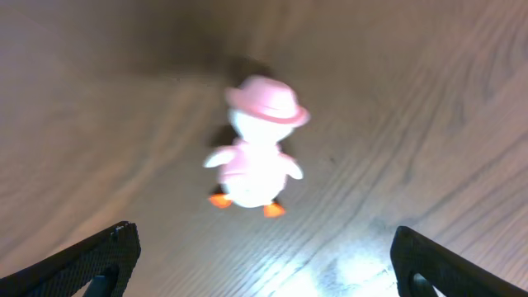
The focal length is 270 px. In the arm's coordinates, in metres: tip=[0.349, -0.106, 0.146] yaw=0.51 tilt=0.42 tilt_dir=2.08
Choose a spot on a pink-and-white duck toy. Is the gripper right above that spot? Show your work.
Pink-and-white duck toy: at (266, 112)
Going straight down, the gripper lands at: (261, 191)
Offset right in the picture ≈ 0.004 m
Offset up in the picture ≈ 0.060 m
Picture right, in the arm's axes = (cos(yaw), sin(yaw)) = (cos(0.51), sin(0.51)) = (0.873, 0.488)
Picture up, in the arm's axes = (-sin(yaw), cos(yaw)) = (-0.488, 0.873)
Move = offset right × picture right + offset up × picture up = 0.004 × (0.873, 0.488) + 0.060 × (-0.488, 0.873) = (-0.026, 0.054) m
Goal = tip + move = (0.349, -0.106) + (-0.026, 0.054) = (0.323, -0.052) m
Length of the move = √((-0.026)² + 0.054²) = 0.060 m
Lined up (within 0.02 m)? 0.060 ≥ 0.02, so no
